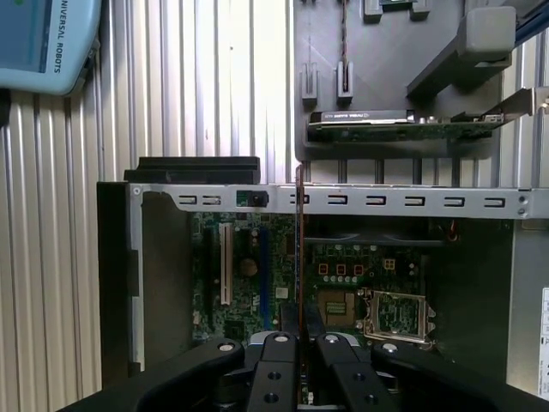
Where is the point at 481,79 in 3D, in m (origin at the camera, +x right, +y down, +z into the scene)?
(0.205, -0.129, 0.333)

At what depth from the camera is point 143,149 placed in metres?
0.384

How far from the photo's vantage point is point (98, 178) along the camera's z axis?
392 mm

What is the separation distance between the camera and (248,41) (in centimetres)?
36.6

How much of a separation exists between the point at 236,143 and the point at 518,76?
30.0cm

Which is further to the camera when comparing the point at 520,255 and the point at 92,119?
the point at 92,119

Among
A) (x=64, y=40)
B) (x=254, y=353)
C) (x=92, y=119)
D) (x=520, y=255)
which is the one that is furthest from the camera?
(x=92, y=119)

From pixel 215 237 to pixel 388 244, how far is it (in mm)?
206

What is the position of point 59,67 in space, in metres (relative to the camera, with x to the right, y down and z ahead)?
(-0.225, -0.148, 0.350)

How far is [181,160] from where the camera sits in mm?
245

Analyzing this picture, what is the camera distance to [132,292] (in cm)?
22.1

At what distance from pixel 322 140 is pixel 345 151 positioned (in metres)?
0.045

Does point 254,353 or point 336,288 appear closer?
point 254,353

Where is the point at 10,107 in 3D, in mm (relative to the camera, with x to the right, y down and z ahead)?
(-315, -121, 399)

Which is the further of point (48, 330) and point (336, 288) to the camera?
point (48, 330)

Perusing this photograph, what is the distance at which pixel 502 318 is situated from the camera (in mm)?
215

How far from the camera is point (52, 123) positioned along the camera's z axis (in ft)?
1.294

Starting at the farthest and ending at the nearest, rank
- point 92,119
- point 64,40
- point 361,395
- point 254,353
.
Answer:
point 92,119 > point 64,40 > point 254,353 > point 361,395

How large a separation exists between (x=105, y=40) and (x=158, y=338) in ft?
1.090

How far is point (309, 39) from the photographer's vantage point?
0.355 metres

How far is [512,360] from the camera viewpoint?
0.686 ft

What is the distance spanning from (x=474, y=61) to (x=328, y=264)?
220 mm

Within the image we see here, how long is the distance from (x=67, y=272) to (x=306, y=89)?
13.74 inches
